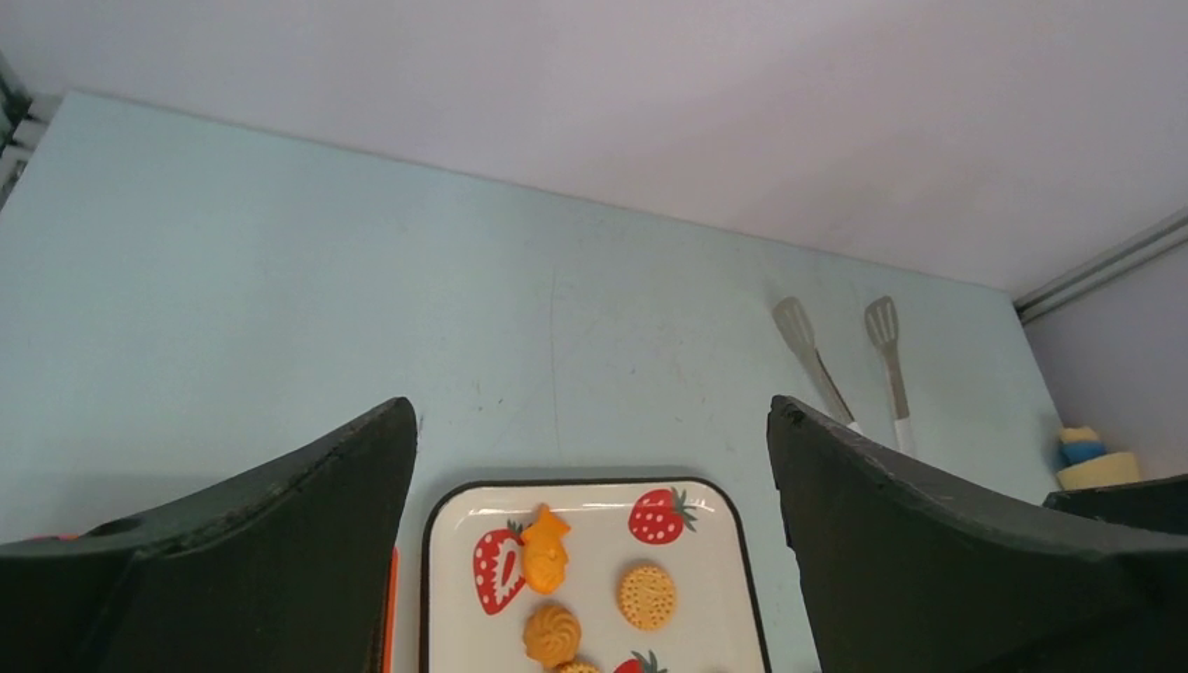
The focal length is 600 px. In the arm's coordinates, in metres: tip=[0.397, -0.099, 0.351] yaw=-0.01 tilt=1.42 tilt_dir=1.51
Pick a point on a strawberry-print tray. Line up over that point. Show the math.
Strawberry-print tray: pixel (640, 522)
Spot straight below the gripper: (432, 591)
Offset right in the picture ≈ 0.162 m
Offset up in the picture ≈ 0.061 m
Picture right, in the arm's axes = (cos(yaw), sin(yaw)) = (cos(-0.01), sin(-0.01)) = (1.000, -0.010)
Picture up, in the arm's axes = (-sin(yaw), cos(yaw)) = (0.010, 1.000)
Move = offset right · picture right + offset up · picture up = 0.162 · (1.000, -0.010) + 0.061 · (0.010, 1.000) = (0.163, 0.059) m
Goal = tip + move = (0.397, -0.099) + (0.163, 0.059) = (0.560, -0.040) m
Length of the move = √(0.163² + 0.059²) = 0.173 m
Lined up before the move (within 0.02 m)? 0.173 ≥ 0.02, so no
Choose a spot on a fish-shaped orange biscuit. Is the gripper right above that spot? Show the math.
Fish-shaped orange biscuit: pixel (547, 557)
Spot straight below the gripper: (432, 591)
Offset right in the picture ≈ 0.079 m
Offset up in the picture ≈ 0.025 m
Picture right, in the arm's axes = (cos(yaw), sin(yaw)) = (cos(-0.01), sin(-0.01)) = (1.000, -0.010)
Picture up, in the arm's axes = (-sin(yaw), cos(yaw)) = (0.010, 1.000)
Move = offset right · picture right + offset up · picture up = 0.079 · (1.000, -0.010) + 0.025 · (0.010, 1.000) = (0.079, 0.024) m
Goal = tip + move = (0.397, -0.099) + (0.079, 0.024) = (0.476, -0.075) m
Length of the move = √(0.079² + 0.024²) = 0.083 m
Lined up (within 0.02 m)? 0.083 ≥ 0.02, so no
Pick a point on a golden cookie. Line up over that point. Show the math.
Golden cookie: pixel (645, 585)
Spot straight below the gripper: (432, 591)
Offset right in the picture ≈ 0.161 m
Offset up in the picture ≈ 0.011 m
Picture right, in the arm's axes = (cos(yaw), sin(yaw)) = (cos(-0.01), sin(-0.01)) = (1.000, -0.010)
Picture up, in the arm's axes = (-sin(yaw), cos(yaw)) = (0.010, 1.000)
Move = offset right · picture right + offset up · picture up = 0.161 · (1.000, -0.010) + 0.011 · (0.010, 1.000) = (0.161, 0.009) m
Goal = tip + move = (0.397, -0.099) + (0.161, 0.009) = (0.558, -0.090) m
Length of the move = √(0.161² + 0.009²) = 0.161 m
Lined up before the move (within 0.02 m)? 0.161 ≥ 0.02, so no
